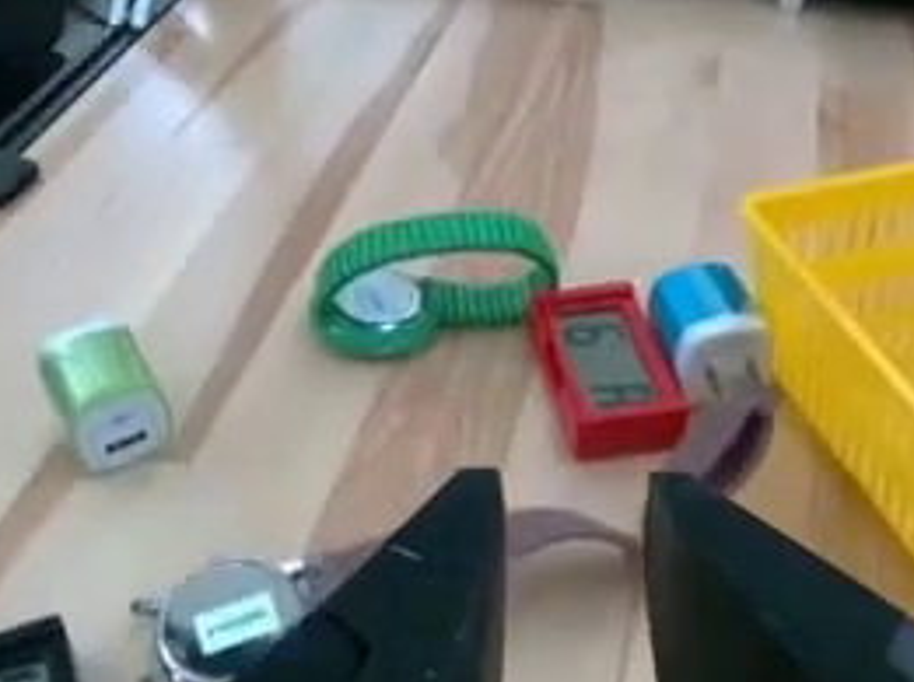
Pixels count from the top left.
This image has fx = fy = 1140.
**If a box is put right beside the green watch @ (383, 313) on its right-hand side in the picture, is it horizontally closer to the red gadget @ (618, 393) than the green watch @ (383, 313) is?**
yes

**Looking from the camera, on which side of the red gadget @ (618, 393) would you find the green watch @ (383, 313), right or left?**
left

